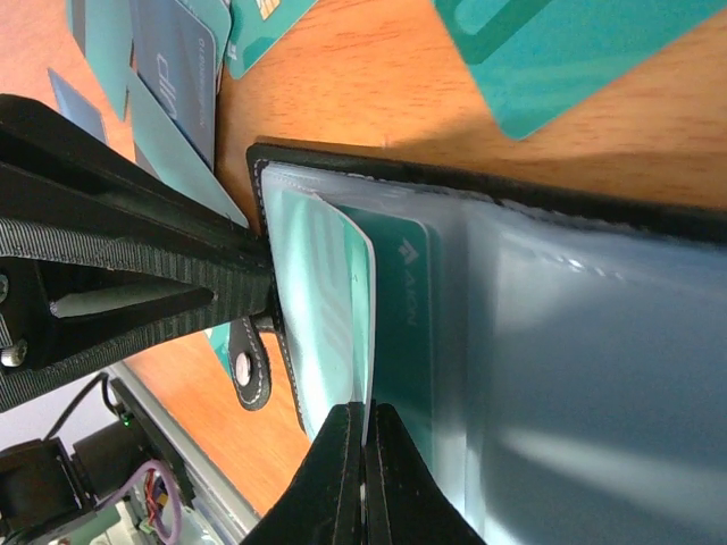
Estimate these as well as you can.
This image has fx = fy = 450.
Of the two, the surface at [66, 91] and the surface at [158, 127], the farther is the surface at [66, 91].
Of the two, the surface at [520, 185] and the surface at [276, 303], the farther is the surface at [276, 303].
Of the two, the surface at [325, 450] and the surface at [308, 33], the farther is the surface at [308, 33].
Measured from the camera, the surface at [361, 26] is 3 inches away.
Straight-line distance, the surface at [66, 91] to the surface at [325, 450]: 11 inches.
